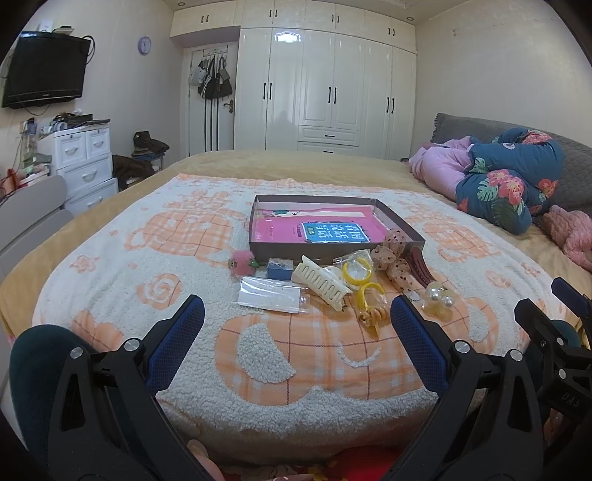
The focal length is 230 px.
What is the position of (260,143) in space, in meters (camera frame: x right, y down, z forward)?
(-0.431, -1.134, 2.641)

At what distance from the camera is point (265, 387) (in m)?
0.171

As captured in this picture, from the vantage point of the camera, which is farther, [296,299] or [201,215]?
[201,215]

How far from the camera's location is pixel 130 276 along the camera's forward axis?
0.262 metres

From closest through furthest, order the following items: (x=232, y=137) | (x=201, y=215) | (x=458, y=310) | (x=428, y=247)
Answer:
(x=458, y=310), (x=428, y=247), (x=201, y=215), (x=232, y=137)

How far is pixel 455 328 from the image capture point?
0.214 metres

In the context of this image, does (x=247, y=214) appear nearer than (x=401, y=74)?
Yes

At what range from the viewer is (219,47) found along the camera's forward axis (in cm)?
231.4

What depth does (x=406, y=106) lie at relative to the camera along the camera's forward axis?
8.051 feet

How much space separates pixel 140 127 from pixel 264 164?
193.9 centimetres

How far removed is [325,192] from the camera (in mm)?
661

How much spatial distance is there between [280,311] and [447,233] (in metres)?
0.465

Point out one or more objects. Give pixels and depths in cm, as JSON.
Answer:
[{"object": "orange-and-white blanket", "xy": [259, 355], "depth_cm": 19.3}, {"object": "shallow open box", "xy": [403, 222], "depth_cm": 43.1}, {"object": "pink booklet", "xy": [281, 231], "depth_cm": 43.0}, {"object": "small blue box", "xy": [278, 269], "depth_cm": 27.0}]

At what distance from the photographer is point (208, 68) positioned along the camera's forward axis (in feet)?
8.062

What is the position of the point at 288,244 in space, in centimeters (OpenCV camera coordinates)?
(-1.1, 1.2, 32.1)

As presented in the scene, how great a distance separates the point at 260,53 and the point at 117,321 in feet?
9.852

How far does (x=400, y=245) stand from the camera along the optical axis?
0.327 metres

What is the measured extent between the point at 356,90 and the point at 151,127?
255.7 cm
